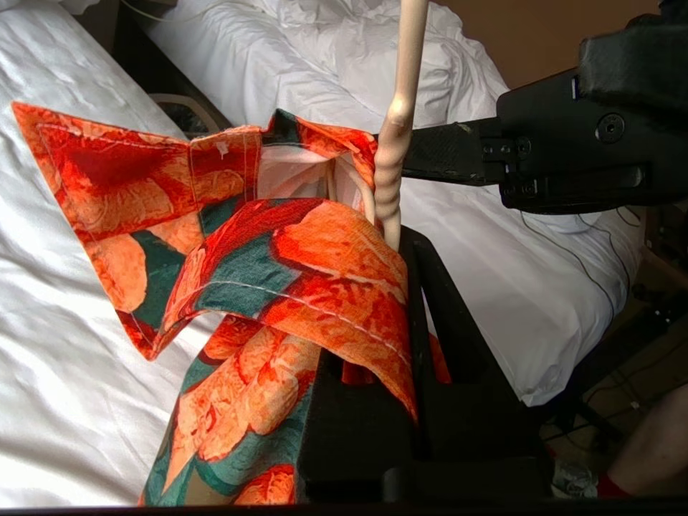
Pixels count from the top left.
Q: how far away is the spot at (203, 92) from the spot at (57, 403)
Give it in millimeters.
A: Roughly 1309 mm in a straight line.
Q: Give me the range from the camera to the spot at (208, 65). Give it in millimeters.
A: 1466 mm from the camera.
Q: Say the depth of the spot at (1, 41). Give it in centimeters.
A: 74.8 cm.
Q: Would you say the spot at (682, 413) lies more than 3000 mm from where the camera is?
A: Nope.
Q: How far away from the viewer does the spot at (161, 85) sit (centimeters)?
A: About 163.3 cm.
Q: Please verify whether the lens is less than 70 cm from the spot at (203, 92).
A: Nope.
